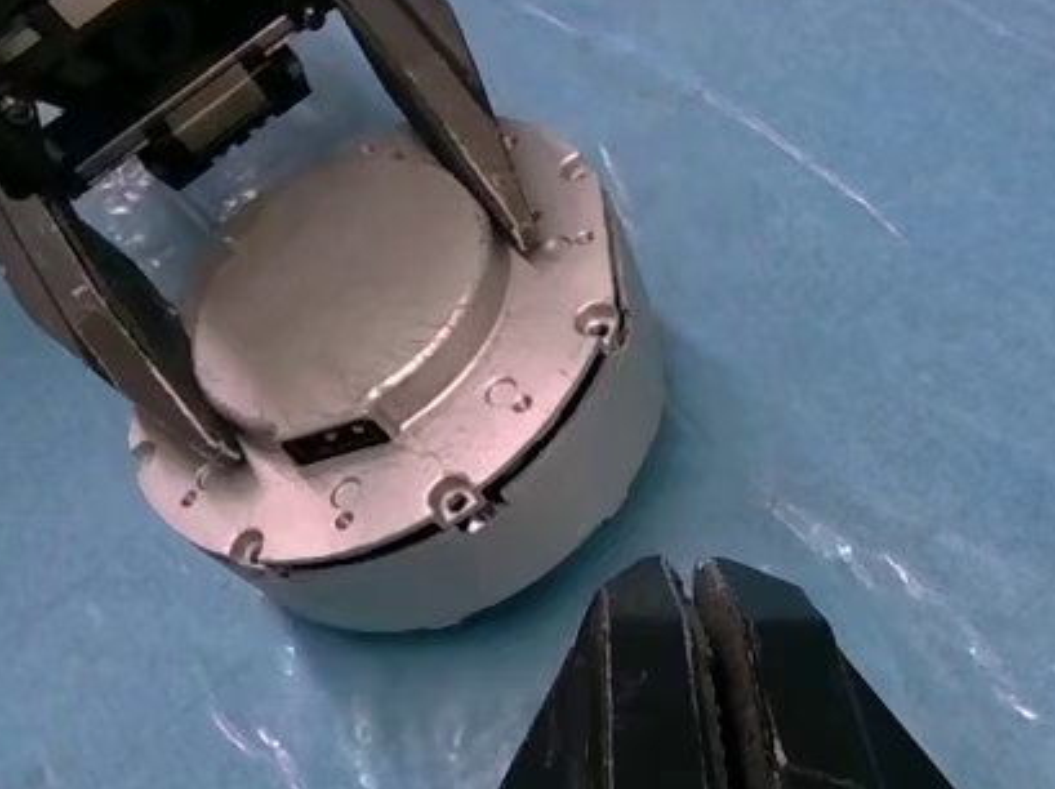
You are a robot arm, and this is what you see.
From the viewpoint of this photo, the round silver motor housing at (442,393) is 16 centimeters away.
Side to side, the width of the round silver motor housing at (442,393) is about 8 centimeters.
